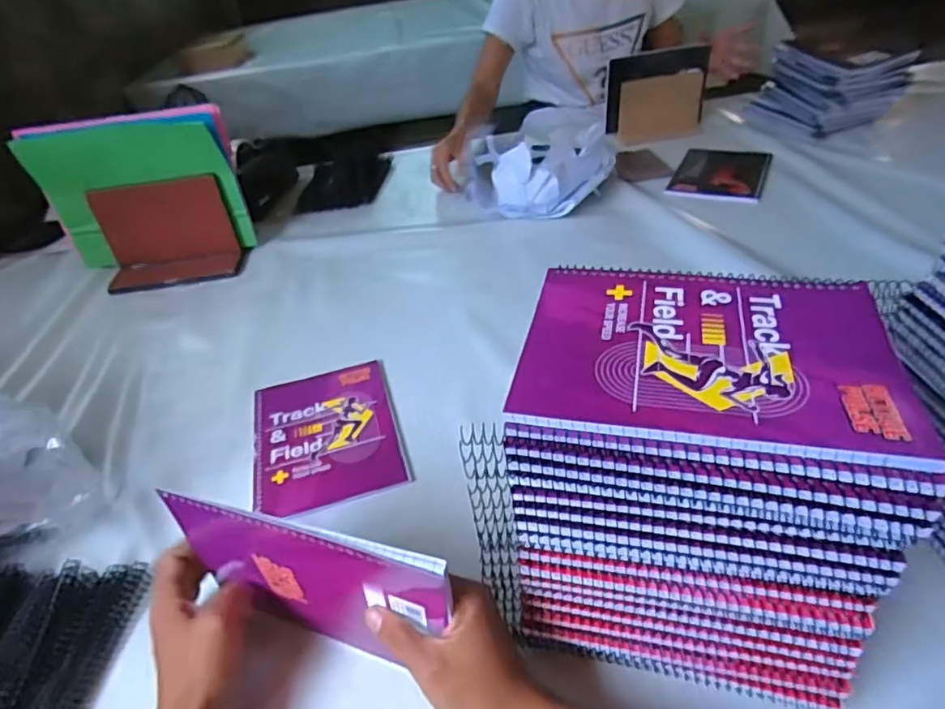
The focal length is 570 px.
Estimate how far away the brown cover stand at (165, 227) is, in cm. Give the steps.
Endpoints: (106, 241), (233, 222)
Actual size ≈ 19.9 cm
Apparent size = √((233 − 106)² + (241 − 222)²) = 128 px
Depth = focal length × actual size ÷ apparent size = 570 × 19.9 ÷ 128 = 88.6 cm
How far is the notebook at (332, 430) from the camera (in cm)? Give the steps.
Endpoints: (253, 461), (398, 422)
Actual size ≈ 15.8 cm
Apparent size = √((398 − 253)² + (461 − 422)²) = 150 px
Depth = focal length × actual size ÷ apparent size = 570 × 15.8 ÷ 150 = 60.0 cm
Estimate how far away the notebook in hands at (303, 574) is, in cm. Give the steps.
Endpoints: (182, 531), (453, 601)
Actual size ≈ 18.7 cm
Apparent size = √((453 − 182)² + (601 − 531)²) = 280 px
Depth = focal length × actual size ÷ apparent size = 570 × 18.7 ÷ 280 = 38.1 cm
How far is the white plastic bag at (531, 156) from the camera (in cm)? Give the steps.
Endpoints: (467, 163), (615, 163)
Actual size ≈ 24.9 cm
Apparent size = 615 − 467 = 148 px
Depth = focal length × actual size ÷ apparent size = 570 × 24.9 ÷ 148 = 95.9 cm
